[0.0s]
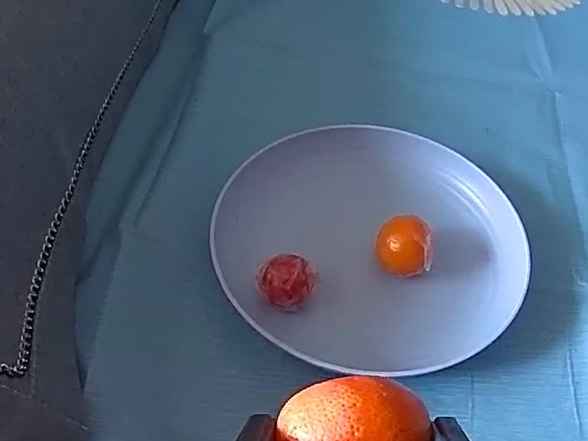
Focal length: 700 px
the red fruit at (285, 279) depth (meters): 0.398
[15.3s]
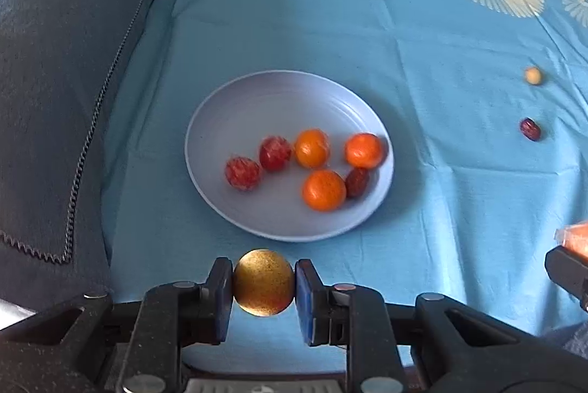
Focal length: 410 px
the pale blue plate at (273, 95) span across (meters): 0.200
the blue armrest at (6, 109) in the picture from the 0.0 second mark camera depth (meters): 0.334
